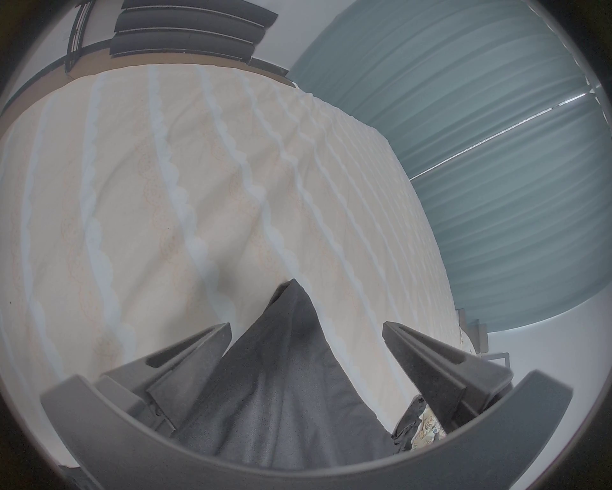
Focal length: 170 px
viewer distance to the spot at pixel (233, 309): 4.7 inches
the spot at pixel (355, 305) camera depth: 8.3 inches
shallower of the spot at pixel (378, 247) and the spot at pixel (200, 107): The spot at pixel (200, 107)
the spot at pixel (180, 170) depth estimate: 4.8 inches
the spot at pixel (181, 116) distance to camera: 5.1 inches
